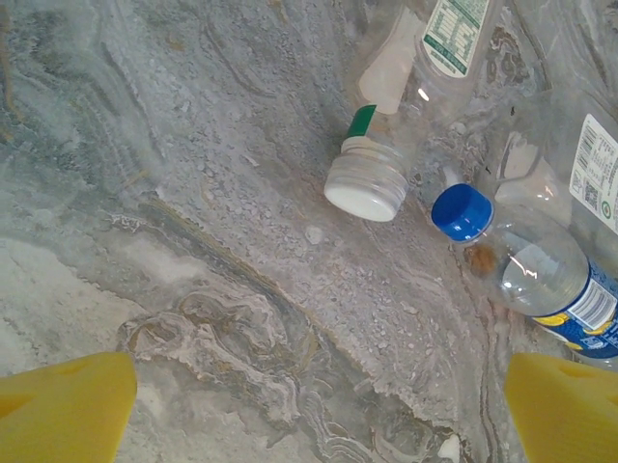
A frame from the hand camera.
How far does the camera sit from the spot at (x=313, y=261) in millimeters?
About 215 mm.
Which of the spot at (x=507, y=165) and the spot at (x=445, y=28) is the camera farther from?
The spot at (x=507, y=165).
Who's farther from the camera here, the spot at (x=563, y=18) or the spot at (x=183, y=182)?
The spot at (x=563, y=18).
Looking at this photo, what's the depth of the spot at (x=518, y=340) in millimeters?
About 289 mm.
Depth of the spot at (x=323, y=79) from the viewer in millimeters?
About 221 mm.
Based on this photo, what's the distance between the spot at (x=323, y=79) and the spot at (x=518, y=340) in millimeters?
About 239 mm.
